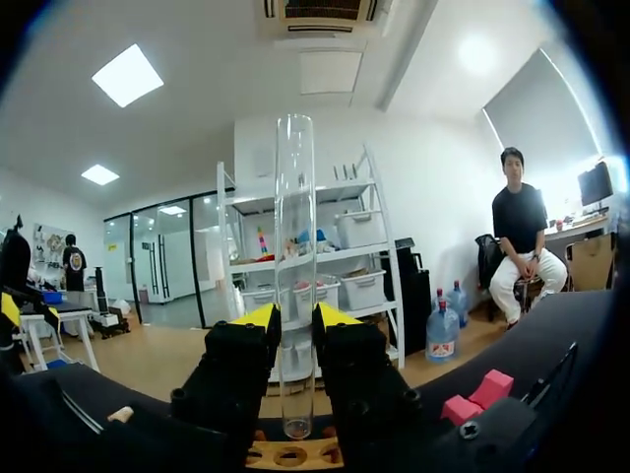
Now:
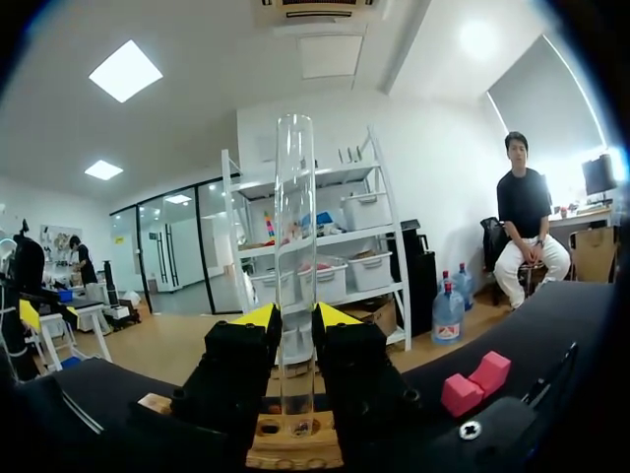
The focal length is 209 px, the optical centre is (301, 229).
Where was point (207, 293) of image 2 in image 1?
[197, 306]
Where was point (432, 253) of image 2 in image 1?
[426, 272]
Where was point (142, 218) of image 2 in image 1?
[136, 227]
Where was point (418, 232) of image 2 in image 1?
[412, 250]
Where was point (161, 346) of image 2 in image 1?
[150, 357]
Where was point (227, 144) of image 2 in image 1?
[224, 157]
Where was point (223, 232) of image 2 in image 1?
[216, 246]
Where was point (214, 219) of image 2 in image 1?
[207, 232]
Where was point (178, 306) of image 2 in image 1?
[168, 319]
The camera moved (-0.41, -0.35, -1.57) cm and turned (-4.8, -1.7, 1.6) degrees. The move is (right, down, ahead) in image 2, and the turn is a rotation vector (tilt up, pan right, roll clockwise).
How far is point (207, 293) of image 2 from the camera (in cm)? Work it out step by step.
Match in image 1: (197, 306)
Lens distortion: too large to triangulate
Depth by eye ≈ 323.8 cm
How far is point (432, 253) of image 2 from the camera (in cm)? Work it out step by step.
Match in image 1: (426, 272)
Lens distortion: too large to triangulate
Depth by eye ≈ 144.6 cm
